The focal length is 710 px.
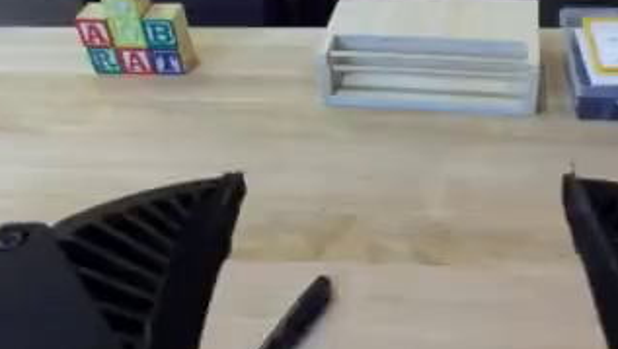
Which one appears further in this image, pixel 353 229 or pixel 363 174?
pixel 363 174

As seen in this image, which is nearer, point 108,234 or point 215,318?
point 108,234

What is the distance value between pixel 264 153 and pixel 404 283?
17.7 cm

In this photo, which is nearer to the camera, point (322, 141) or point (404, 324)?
point (404, 324)

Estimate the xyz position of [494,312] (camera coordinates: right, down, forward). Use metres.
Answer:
(0.115, 0.086, 0.437)

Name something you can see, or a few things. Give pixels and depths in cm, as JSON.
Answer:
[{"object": "pen", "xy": [283, 334], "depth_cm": 43.9}]

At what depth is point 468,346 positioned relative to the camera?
422mm

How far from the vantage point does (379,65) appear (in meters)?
0.62

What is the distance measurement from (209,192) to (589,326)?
323mm

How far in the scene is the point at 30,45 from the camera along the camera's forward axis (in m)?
0.76

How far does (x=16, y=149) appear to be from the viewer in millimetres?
621

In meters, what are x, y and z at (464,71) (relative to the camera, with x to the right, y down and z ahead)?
(0.135, -0.089, 0.603)

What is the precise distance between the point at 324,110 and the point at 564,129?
203 millimetres

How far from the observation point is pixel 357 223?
51.1cm

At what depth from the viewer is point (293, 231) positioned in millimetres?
512

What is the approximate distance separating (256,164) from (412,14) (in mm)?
196

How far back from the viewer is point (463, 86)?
600mm

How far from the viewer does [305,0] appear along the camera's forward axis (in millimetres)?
1818
